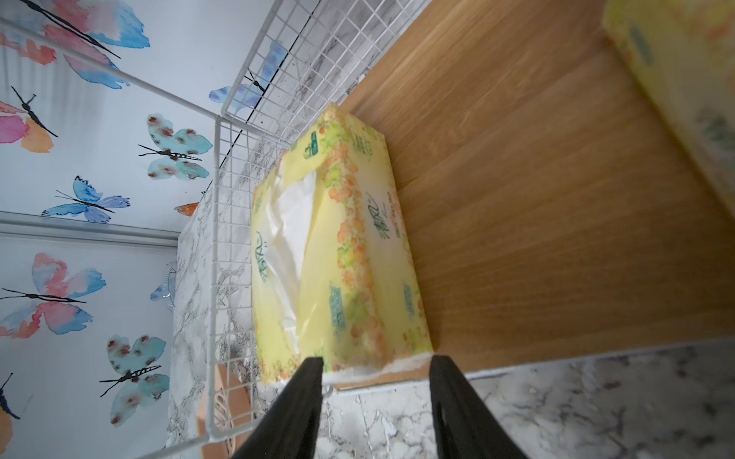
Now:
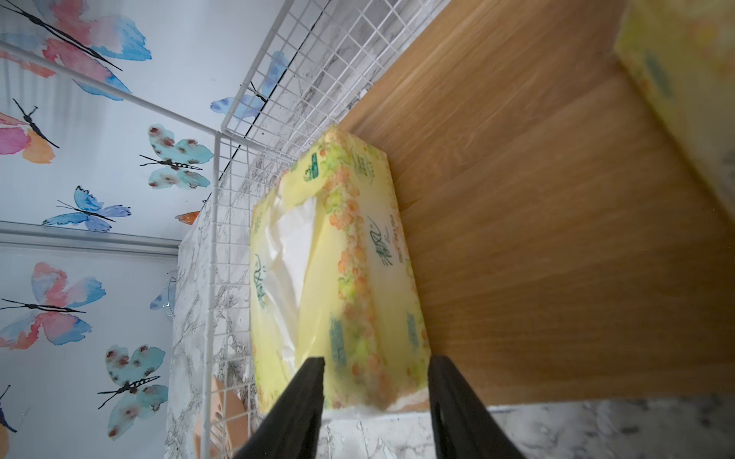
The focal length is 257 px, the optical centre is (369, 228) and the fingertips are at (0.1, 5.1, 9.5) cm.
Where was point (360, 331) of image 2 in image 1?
[358, 296]
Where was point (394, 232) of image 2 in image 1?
[391, 209]
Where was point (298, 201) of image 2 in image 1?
[298, 177]
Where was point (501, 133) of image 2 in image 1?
[495, 110]
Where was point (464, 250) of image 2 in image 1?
[458, 224]
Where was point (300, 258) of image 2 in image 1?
[300, 232]
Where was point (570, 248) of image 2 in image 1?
[558, 216]
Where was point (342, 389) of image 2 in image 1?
[341, 352]
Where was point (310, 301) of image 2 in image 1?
[310, 271]
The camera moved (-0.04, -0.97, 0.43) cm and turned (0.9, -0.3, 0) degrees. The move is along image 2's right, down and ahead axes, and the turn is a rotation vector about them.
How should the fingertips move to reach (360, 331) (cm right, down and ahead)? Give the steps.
Match in image 1: (358, 296)
Lens distortion: small
Without the rotation = (358, 296) rotated by (-0.9, 0.3, 0) degrees = (359, 300)
Parallax in y = 300 - 331 = -31 px
Pixels from centre = 300 - 228 = 72 px
Depth = (focal length * move down - pixels from centre * move ahead) / parallax = (257 * (-0.97) - 72 * 0.43) / (-31) = (-249.29 - 30.96) / (-31) = -280.25 / (-31) = 9.0 cm
Right of the camera ≈ -0.3 cm
Down from the camera ≈ 3.4 cm
From the fingertips = (right, down, depth) - fingertips = (-0.3, 3.4, 9.0) - (0.1, 5.1, 9.5) = (-0.4, -1.7, -0.5) cm
Between the fingers? maybe
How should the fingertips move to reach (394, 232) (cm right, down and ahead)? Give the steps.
Match in image 1: (391, 209)
Lens distortion: small, but non-square pixels can throw off triangulation
Depth ≈ 13.4 cm
Right of the camera = (x - centre x) * depth / focal length = (394 - 369) * 13.4 / 257 = 1.3 cm
Down from the camera = (y - centre y) * depth / focal length = (232 - 228) * 13.4 / 257 = 0.2 cm
From the fingertips = (right, down, depth) - fingertips = (1.3, 0.2, 13.4) - (0.1, 5.1, 9.5) = (1.2, -4.9, 3.9) cm
Between the fingers? no
